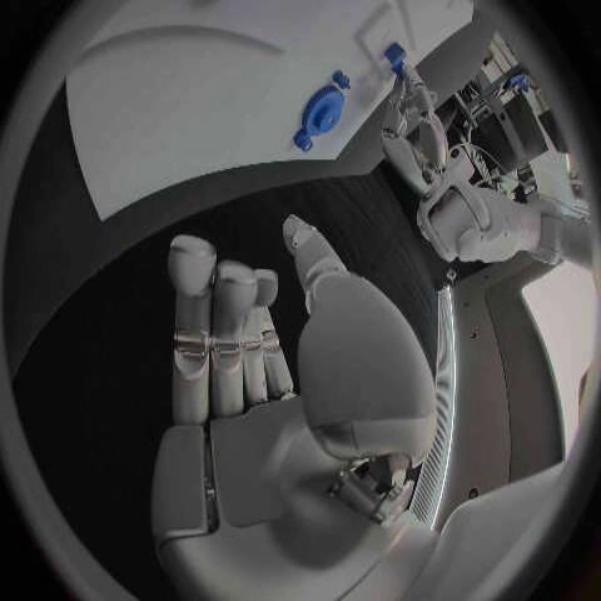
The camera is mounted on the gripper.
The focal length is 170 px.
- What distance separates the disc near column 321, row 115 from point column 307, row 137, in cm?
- 3.3 centimeters
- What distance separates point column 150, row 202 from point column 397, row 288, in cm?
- 156.2 centimeters
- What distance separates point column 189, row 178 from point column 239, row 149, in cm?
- 6.1 centimeters
